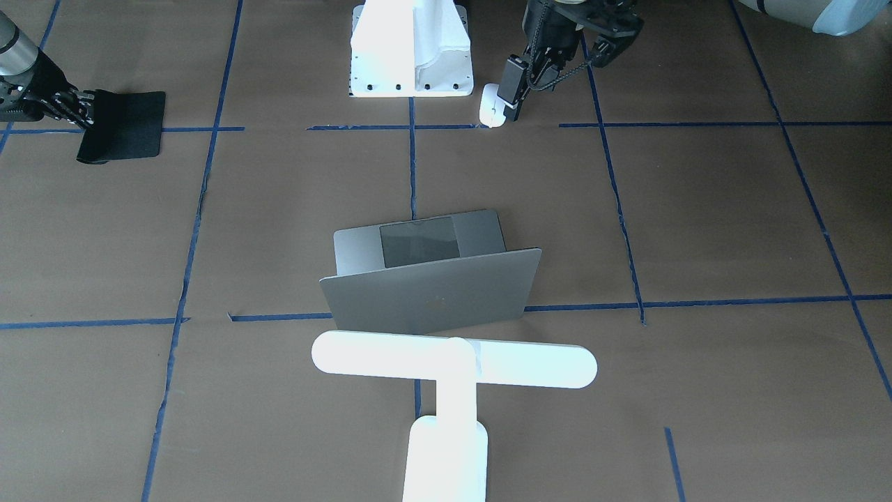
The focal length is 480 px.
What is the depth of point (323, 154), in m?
0.963
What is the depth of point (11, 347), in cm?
78.1
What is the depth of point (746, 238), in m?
0.927
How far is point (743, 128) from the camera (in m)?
1.031
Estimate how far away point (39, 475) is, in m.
0.710
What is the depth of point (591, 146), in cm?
100.5
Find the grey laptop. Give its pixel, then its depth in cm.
(447, 273), 66.5 cm
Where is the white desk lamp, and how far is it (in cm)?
(447, 454), 42.2 cm
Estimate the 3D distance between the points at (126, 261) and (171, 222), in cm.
10.0
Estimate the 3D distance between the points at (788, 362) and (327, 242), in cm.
83.1
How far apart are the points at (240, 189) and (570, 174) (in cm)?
64.6
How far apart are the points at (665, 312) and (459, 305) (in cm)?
38.3
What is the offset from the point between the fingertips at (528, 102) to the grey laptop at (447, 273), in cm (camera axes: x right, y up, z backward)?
-11.9, -24.8, 3.5
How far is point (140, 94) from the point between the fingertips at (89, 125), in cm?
12.0
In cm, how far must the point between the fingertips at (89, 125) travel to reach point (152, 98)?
12.8
